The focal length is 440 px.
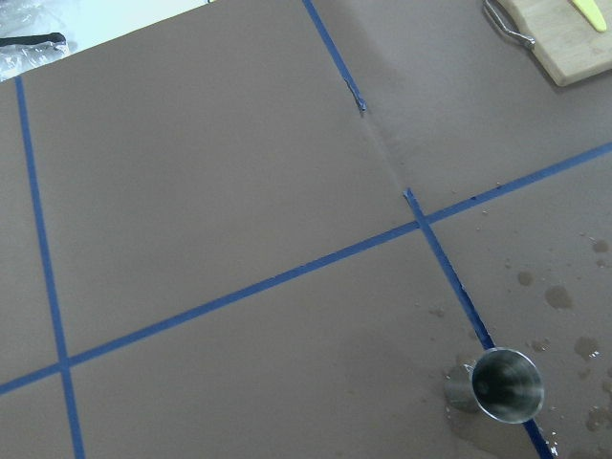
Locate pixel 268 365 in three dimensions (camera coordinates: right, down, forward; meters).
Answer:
(-0.037, 0.131, 0.436)

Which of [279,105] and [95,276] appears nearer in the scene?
[95,276]

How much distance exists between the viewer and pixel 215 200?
504 millimetres

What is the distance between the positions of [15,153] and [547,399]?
2.146ft

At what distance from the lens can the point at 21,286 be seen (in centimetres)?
49.5

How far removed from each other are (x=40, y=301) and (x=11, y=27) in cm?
53.9

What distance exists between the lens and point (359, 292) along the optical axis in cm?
45.0

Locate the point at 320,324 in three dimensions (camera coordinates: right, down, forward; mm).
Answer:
(14, 92, 443)

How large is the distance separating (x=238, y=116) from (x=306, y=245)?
0.187m

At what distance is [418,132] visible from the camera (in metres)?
0.505

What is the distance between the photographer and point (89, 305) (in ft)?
1.569

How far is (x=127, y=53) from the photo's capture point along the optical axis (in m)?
0.594

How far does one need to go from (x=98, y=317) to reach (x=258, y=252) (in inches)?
7.24

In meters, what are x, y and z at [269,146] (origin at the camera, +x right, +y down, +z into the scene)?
(-0.044, -0.100, 0.520)

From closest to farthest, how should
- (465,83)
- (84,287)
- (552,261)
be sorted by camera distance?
(552,261)
(84,287)
(465,83)

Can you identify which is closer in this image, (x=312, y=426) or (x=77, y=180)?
(x=312, y=426)

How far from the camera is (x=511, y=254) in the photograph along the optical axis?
446 mm

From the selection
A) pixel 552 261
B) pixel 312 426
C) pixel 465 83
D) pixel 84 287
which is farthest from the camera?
pixel 465 83

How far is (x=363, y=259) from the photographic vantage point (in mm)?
461

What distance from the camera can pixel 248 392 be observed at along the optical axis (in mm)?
429

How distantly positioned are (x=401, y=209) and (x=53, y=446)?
16.63 inches

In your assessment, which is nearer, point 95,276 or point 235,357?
point 235,357

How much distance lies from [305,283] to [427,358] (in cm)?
13.9
